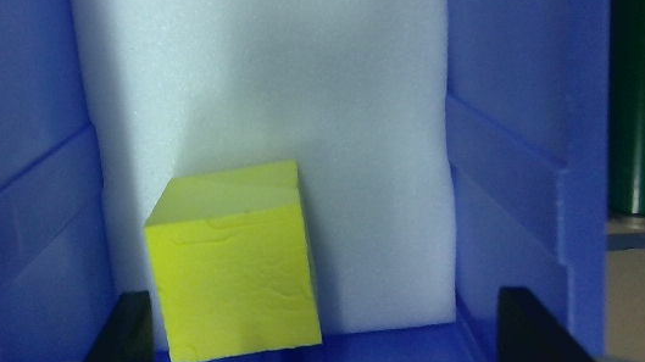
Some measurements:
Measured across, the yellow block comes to 6 centimeters.
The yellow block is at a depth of 21 centimeters.
